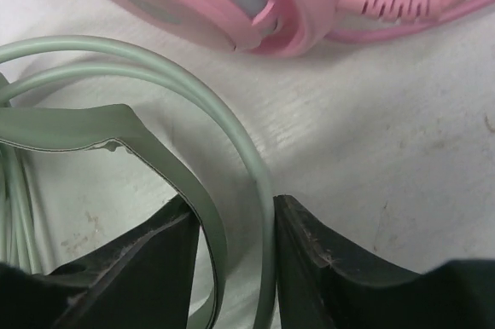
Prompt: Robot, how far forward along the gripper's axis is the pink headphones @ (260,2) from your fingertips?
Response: 0.7 centimeters

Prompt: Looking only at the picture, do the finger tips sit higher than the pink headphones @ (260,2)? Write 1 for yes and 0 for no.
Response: 0

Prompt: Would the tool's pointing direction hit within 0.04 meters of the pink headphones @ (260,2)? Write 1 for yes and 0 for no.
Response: 0

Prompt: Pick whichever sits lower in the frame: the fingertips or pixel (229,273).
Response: pixel (229,273)

